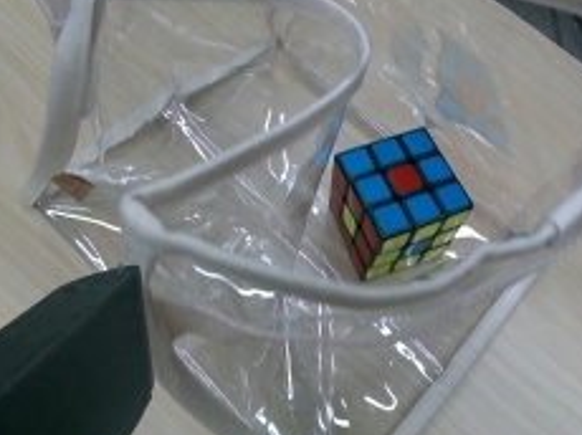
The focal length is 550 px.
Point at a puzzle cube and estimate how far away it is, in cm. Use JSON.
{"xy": [398, 198], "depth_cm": 28.7}
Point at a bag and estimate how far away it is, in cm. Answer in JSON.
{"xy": [213, 67], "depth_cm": 37.9}
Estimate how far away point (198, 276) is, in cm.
30.5
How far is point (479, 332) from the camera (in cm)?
31.7
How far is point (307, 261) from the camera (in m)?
0.323
